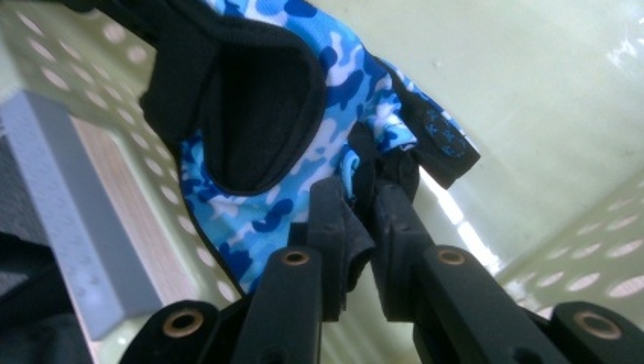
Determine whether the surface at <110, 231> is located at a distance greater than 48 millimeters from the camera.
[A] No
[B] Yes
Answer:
B
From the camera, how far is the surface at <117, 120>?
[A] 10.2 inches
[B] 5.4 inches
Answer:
B
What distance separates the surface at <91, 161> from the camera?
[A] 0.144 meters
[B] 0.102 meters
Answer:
B
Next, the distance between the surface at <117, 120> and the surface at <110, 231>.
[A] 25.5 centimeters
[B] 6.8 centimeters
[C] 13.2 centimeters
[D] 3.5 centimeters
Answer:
B
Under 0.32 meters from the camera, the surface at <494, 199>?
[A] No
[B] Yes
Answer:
B
